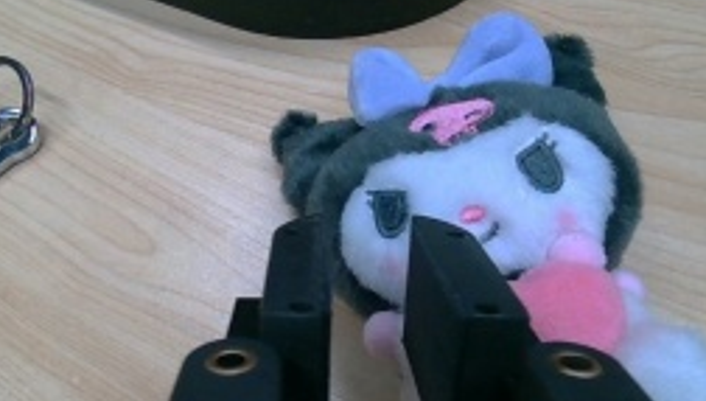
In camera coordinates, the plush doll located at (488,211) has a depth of 12.1 centimeters.
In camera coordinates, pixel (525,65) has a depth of 15.3 centimeters.
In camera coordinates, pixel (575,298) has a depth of 8.7 centimeters.
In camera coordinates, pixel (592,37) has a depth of 22.6 centimeters.
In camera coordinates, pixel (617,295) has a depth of 8.9 centimeters.
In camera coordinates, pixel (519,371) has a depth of 7.3 centimeters.
